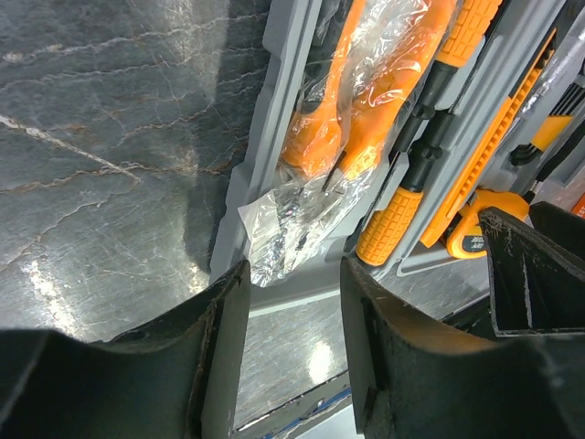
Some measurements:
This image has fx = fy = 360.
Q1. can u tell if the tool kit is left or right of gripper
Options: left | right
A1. right

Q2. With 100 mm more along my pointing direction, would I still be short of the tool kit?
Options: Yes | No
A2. No

